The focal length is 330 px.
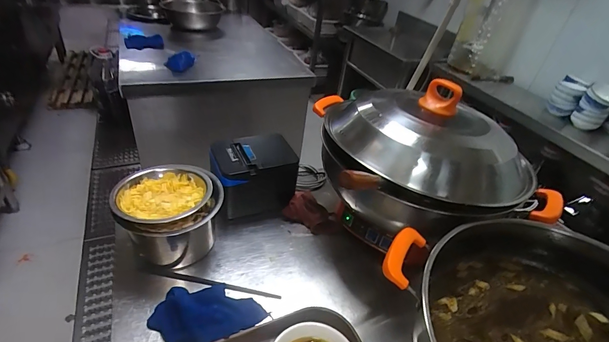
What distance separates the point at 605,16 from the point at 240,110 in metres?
1.764

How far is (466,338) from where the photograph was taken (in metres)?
0.449

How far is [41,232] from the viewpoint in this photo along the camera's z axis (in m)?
1.657

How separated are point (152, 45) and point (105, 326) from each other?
1211 millimetres

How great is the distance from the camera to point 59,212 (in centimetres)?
180.4

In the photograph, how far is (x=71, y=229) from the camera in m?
1.703

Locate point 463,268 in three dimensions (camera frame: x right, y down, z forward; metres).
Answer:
(0.266, 0.163, 0.553)

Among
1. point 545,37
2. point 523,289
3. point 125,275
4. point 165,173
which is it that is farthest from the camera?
point 545,37

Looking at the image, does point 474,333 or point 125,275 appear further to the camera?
point 125,275

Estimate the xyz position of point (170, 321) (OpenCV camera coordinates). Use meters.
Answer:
(-0.214, 0.241, 0.532)

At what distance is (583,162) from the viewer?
1554 millimetres

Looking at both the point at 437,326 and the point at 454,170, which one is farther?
the point at 454,170

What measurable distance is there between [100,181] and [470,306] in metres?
2.186

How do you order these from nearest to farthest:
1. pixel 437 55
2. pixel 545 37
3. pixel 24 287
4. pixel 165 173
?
pixel 165 173
pixel 24 287
pixel 545 37
pixel 437 55

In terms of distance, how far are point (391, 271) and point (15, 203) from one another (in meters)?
2.084

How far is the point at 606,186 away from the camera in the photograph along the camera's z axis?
1506 mm

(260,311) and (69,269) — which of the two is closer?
(260,311)

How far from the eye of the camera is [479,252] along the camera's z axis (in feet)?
1.879

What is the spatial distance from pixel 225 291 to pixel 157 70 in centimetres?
121.2

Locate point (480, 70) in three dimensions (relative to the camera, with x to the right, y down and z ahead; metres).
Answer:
(1.045, -0.600, 1.972)

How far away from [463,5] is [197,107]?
1.564m

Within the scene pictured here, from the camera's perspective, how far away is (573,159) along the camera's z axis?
1.582 m

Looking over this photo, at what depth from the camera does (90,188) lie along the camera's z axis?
1.994 meters
